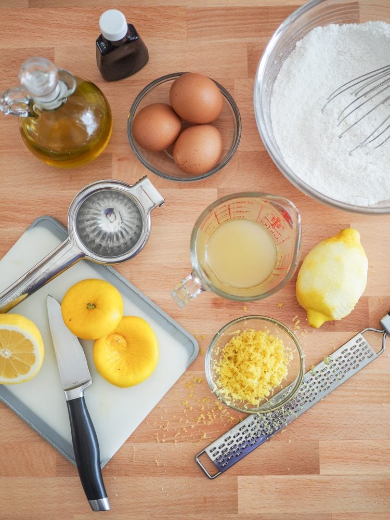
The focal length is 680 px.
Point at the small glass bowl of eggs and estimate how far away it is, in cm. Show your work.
Position in the image: (184, 126)
Edges: (127, 123), (241, 129)
Apparent size = sqrt((241 - 127)^2 + (129 - 123)^2) = 114 px
Real size ≈ 10.0 cm
Depth = focal length * real size / apparent size = 680 * 10.0 / 114 = 59.6 cm
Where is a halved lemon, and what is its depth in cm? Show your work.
Position in the image: (127, 352)
Edges: (108, 382), (147, 322)
Apparent size = sqrt((147 - 108)^2 + (382 - 322)^2) = 72 px
Real size ≈ 6.5 cm
Depth = focal length * real size / apparent size = 680 * 6.5 / 72 = 61.4 cm
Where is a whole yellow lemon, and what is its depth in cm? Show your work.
Position in the image: (333, 278)
Edges: (312, 326), (353, 229)
Apparent size = sqrt((353 - 312)^2 + (326 - 229)^2) = 105 px
Real size ≈ 9.3 cm
Depth = focal length * real size / apparent size = 680 * 9.3 / 105 = 60.2 cm
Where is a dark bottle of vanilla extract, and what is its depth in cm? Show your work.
Position in the image: (119, 47)
Edges: (112, 9), (124, 77)
Apparent size = sqrt((124 - 112)^2 + (77 - 9)^2) = 69 px
Real size ≈ 6.1 cm
Depth = focal length * real size / apparent size = 680 * 6.1 / 69 = 60.1 cm
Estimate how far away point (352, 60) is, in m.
0.61
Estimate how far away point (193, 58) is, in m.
0.64
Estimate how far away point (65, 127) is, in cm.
57.7
